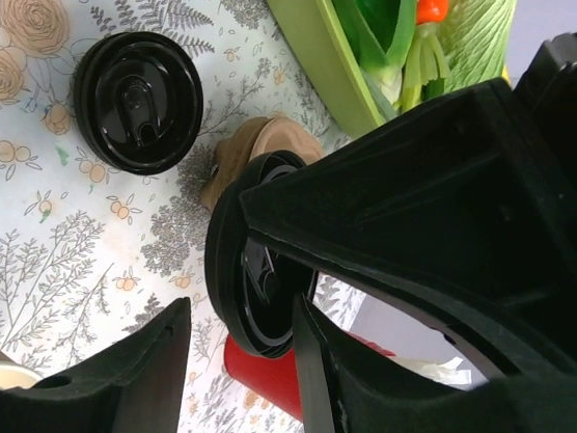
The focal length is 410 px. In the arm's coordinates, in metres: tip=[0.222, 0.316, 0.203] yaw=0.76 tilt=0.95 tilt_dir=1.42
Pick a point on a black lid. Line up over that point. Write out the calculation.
Black lid: pixel (137, 83)
Going straight down, the gripper lands at: (233, 302)
Offset right in the picture ≈ 0.071 m (as if seen from straight overhead; perspective puts the point's pixel left of the landing spot)
Offset up in the picture ≈ 0.083 m
Picture right, in the arm's axes = (cos(yaw), sin(yaw)) = (cos(0.76), sin(0.76)) = (0.725, 0.689)
Picture up, in the arm's axes = (-sin(yaw), cos(yaw)) = (-0.689, 0.725)
Move = offset right * picture right + offset up * picture up = 0.071 * (0.725, 0.689) + 0.083 * (-0.689, 0.725) = (-0.006, 0.109) m
Goal = tip + move = (0.222, 0.316) + (-0.006, 0.109) = (0.216, 0.425) m
Distance to move = sqrt((-0.006)^2 + 0.109^2) = 0.109 m
Lined up already (within 0.02 m)? 0.109 >= 0.02, so no
